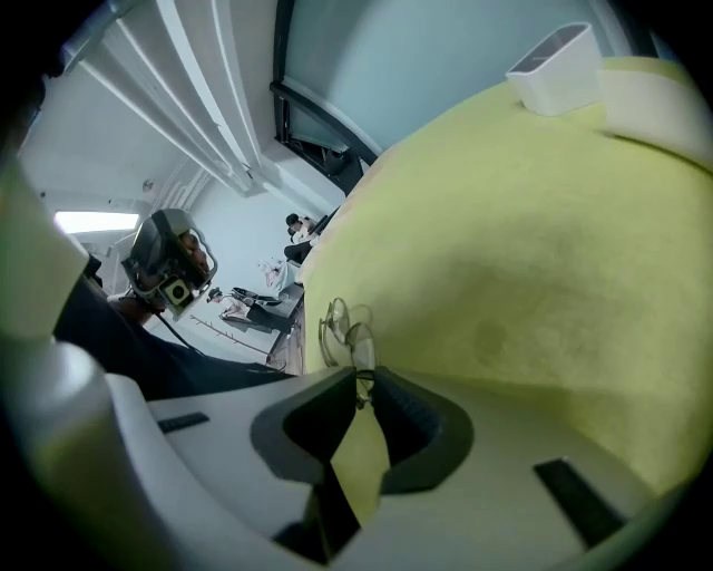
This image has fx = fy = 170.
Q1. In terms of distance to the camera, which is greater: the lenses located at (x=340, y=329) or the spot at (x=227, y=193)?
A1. the spot at (x=227, y=193)

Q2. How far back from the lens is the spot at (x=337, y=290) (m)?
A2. 0.27 m

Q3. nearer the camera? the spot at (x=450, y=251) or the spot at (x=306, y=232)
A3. the spot at (x=450, y=251)

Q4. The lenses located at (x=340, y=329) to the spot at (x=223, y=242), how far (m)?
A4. 3.14 m

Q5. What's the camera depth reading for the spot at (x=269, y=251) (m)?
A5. 2.59 m

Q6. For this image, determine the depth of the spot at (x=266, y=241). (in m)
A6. 2.54 m

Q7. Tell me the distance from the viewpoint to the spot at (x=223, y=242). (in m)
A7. 2.28 m

